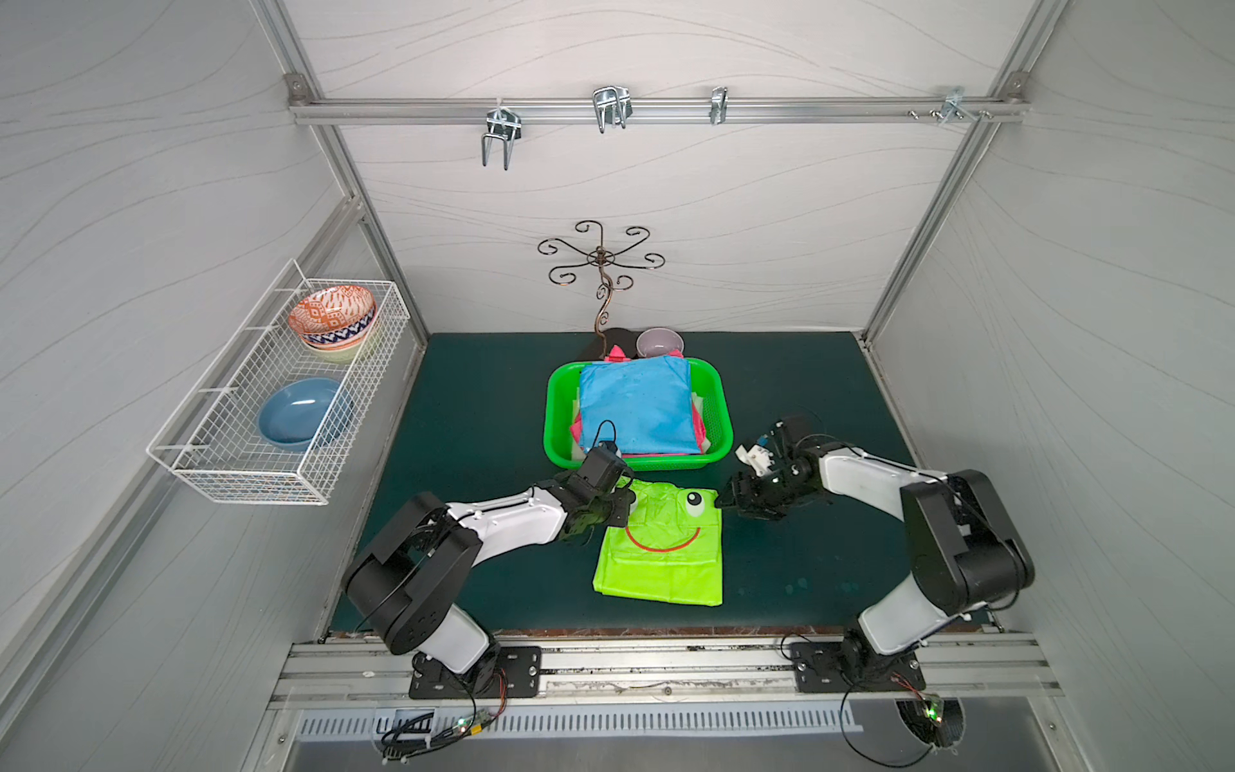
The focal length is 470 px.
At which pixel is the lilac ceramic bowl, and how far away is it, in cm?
(650, 342), 115.3 cm
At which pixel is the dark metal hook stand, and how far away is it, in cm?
(602, 258), 93.3 cm
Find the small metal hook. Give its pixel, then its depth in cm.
(718, 110), 79.3 cm
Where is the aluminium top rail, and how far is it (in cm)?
(301, 109), 77.7 cm
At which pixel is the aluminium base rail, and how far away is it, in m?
(573, 666), 0.767 m
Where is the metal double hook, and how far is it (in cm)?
(506, 125), 79.7 cm
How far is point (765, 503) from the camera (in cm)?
82.7
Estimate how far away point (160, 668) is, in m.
0.560
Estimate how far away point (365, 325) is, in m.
0.703
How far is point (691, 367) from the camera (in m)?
1.046
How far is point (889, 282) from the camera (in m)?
1.134
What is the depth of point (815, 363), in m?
1.209
